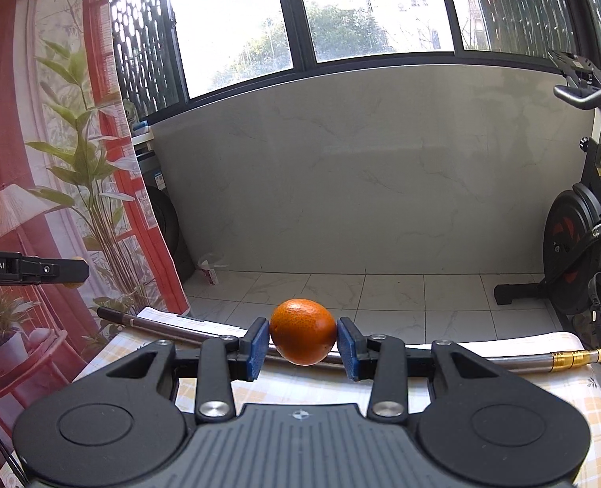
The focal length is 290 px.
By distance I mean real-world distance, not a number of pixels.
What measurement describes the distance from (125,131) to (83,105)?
194mm

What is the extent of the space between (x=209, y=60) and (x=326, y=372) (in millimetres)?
1656

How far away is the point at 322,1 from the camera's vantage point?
1.068 m

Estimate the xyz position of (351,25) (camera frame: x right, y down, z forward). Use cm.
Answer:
(23.7, -102.6, 109.9)

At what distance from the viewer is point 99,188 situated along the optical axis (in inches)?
30.91

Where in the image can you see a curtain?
[46,188]

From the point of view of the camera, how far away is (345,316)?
1.258 meters

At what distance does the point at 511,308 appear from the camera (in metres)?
1.026

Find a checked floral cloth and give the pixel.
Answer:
(580, 390)

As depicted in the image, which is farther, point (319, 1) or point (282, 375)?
point (319, 1)

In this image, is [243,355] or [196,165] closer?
[243,355]

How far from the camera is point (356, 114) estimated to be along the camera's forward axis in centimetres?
116.5

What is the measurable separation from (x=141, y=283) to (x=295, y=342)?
3.260ft

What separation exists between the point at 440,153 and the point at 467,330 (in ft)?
2.418

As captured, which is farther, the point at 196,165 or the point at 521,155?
the point at 196,165

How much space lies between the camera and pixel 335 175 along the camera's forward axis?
1321 mm

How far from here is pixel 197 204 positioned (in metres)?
1.632

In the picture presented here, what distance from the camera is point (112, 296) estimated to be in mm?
845

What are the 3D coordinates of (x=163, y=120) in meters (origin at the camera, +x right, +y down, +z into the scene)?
(-0.781, -0.714, 1.463)
